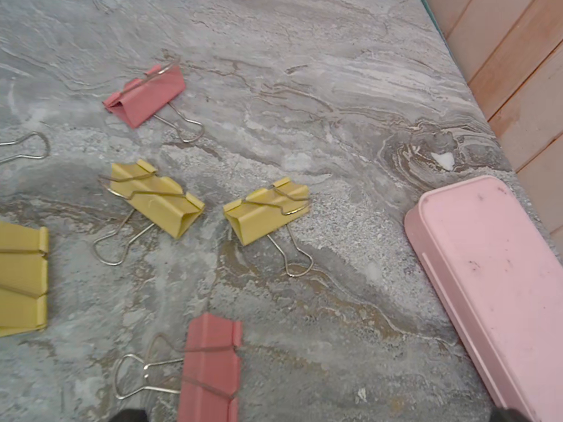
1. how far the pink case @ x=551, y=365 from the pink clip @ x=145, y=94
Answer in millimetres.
304 mm.
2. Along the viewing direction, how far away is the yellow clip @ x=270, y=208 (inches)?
9.2 in.
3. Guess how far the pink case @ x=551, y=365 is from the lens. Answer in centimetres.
22.4 cm.
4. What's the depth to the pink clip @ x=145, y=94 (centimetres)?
25.0 cm.
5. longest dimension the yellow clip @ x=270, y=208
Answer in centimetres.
5.4 cm.
